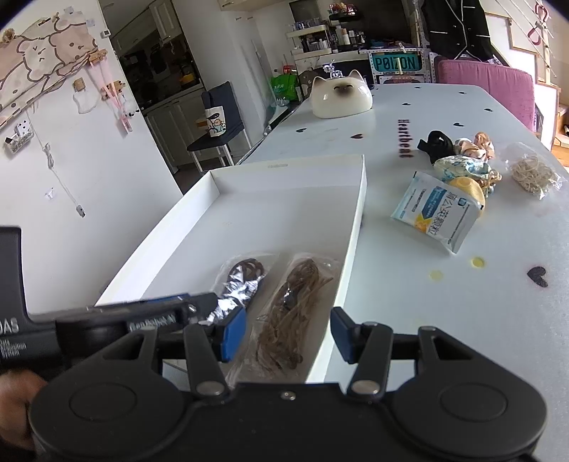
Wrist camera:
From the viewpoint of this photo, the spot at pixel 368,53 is 1.453 metres away.
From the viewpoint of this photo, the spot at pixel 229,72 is 1.825 metres away.
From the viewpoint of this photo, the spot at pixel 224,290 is 0.265 metres away.
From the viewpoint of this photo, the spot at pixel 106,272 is 1.048 metres away.
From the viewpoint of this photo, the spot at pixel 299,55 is 1.682 metres away.
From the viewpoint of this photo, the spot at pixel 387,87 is 0.816 metres away.
